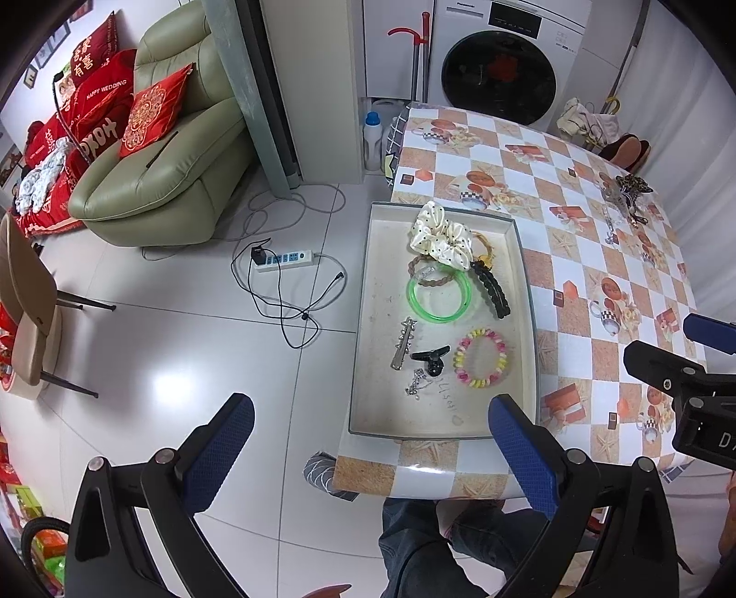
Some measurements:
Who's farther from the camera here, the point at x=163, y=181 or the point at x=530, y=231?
I think the point at x=163, y=181.
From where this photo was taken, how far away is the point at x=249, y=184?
Around 1166mm.
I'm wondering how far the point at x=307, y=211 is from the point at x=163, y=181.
610mm
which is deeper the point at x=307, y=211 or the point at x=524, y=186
Probably the point at x=307, y=211.
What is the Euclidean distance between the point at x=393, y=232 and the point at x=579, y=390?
The distance is about 341mm.
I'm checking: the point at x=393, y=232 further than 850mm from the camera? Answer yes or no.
No.
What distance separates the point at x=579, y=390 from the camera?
299mm.
